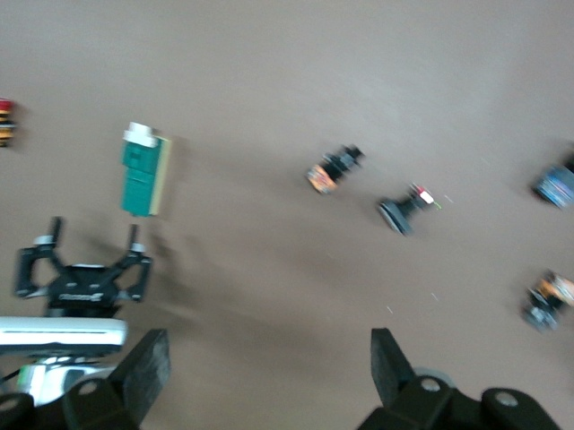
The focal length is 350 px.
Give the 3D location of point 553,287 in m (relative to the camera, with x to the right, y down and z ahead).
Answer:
(0.349, 0.093, 0.453)

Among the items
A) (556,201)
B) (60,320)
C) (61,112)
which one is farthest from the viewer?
(61,112)

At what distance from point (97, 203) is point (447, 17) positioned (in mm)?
570

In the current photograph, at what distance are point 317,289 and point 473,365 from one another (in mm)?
263

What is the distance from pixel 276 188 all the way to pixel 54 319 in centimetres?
30.9

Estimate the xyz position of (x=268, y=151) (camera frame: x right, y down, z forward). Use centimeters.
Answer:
(-3.0, -9.2, 49.7)

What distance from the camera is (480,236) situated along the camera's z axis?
0.477 metres

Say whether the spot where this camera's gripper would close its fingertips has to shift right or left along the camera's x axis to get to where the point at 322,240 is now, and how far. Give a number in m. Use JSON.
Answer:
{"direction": "right", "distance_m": 0.060}

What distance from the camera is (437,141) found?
0.459 meters

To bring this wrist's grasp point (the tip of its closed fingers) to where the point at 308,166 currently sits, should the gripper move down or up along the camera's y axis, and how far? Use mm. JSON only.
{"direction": "up", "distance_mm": 131}

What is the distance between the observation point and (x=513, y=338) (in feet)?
1.646

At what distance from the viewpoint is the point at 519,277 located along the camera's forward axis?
481 millimetres

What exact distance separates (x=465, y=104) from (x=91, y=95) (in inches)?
20.94

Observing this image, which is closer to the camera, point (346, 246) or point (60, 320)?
point (60, 320)

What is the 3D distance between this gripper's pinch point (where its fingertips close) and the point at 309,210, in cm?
35.1

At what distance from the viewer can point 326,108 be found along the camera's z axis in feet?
1.545

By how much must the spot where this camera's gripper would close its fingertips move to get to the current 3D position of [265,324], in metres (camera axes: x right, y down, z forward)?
(-0.027, 0.116, 0.397)

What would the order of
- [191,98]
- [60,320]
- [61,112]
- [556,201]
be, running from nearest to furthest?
[60,320] → [556,201] → [191,98] → [61,112]

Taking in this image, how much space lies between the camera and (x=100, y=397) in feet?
0.345

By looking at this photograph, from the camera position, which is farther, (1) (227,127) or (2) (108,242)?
(2) (108,242)

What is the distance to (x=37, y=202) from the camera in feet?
1.887

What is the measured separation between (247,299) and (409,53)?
0.423 meters

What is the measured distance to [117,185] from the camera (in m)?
0.546

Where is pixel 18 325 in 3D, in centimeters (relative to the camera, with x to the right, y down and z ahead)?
(-26.9, 10.9, 34.2)

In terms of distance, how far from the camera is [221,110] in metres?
0.494

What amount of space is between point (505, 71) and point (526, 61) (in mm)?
24
